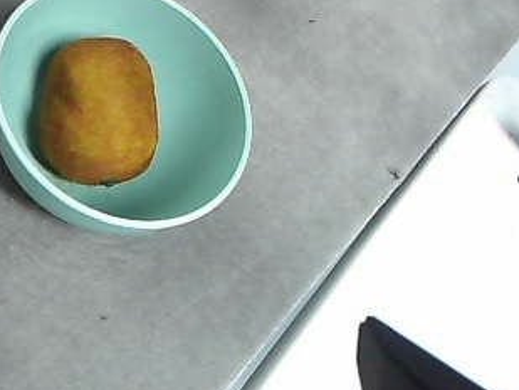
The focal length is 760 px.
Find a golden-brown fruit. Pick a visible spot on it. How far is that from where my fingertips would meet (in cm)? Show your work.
Where the fingertips would meet: pixel (166, 342), depth: about 12.3 cm
Golden-brown fruit: pixel (98, 111), depth: about 33.8 cm
Ahead = object depth - fingertip depth = 33.8 - 12.3 = 21.5 cm
Right of the fingertips: about -2.9 cm
Down from the fingertips: about -5.1 cm
Straight-line distance = sqrt(ahead^2 + right^2 + down^2) = sqrt(21.5^2 + (-2.9)^2 + (-5.1)^2) = 22.3 cm
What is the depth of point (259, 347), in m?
0.369
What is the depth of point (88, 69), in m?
0.342
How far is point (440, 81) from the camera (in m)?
0.504
